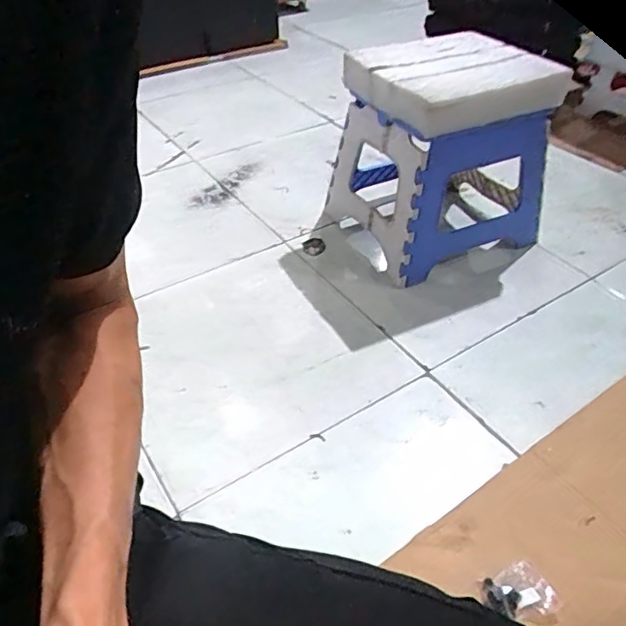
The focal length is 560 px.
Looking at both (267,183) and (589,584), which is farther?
(267,183)

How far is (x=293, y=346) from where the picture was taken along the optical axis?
0.85 meters

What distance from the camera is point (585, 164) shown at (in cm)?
111.9

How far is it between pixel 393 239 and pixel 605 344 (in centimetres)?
36.9

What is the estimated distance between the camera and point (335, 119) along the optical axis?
53.73 inches

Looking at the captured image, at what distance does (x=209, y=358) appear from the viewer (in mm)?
837

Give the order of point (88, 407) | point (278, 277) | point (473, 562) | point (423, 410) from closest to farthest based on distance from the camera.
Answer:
point (88, 407) → point (473, 562) → point (423, 410) → point (278, 277)

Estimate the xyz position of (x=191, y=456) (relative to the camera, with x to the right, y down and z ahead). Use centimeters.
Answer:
(-15.6, 18.4, 71.4)

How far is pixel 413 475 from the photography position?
705mm

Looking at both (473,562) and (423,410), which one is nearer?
(473,562)

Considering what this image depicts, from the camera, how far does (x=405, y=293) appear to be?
933mm

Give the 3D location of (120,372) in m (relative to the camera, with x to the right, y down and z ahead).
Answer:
(-0.122, 0.038, 0.353)

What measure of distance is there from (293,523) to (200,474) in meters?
0.13

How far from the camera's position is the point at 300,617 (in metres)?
0.38

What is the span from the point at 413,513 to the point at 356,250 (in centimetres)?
50.1

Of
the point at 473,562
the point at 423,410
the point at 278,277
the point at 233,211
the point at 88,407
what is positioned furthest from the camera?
the point at 233,211

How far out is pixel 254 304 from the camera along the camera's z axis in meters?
0.91

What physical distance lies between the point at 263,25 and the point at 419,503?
1.57 m

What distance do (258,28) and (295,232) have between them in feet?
3.31

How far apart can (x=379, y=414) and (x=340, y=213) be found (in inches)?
16.80

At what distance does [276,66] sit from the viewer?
172.5 cm

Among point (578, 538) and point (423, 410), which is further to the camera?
point (423, 410)

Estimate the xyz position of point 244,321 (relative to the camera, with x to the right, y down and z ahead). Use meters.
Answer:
(-0.109, 0.013, 0.885)
